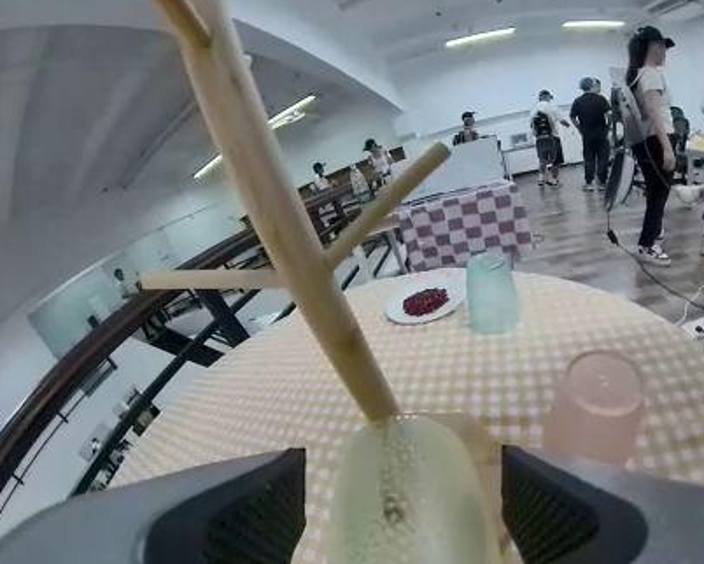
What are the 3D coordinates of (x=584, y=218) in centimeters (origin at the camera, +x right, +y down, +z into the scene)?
(256.4, -83.9, 230.1)

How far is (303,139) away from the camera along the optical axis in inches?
226.00

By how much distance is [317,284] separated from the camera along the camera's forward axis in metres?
0.11

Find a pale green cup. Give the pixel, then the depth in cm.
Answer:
(492,293), 31.1 cm

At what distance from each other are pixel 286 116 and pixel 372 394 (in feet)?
21.30

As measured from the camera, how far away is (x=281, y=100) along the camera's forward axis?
5017 mm

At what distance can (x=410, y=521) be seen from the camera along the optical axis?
0.07 m

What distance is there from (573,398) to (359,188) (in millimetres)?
1614

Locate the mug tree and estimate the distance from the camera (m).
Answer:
(298, 226), 0.105 m

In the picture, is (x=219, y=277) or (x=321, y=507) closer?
(x=219, y=277)

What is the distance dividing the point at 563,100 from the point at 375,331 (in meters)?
6.65

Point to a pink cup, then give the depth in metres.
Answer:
(603, 403), 0.100 metres

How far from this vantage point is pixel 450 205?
51.85 inches

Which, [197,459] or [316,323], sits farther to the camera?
[197,459]

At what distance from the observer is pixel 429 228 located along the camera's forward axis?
1.41 m

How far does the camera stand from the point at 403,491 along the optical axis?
7.8 centimetres

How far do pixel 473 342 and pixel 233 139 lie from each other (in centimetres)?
34.5

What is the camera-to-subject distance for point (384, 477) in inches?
3.49

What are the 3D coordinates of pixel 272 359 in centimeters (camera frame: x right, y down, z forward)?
(-16.6, 15.4, 52.9)

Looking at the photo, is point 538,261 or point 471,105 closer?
point 538,261
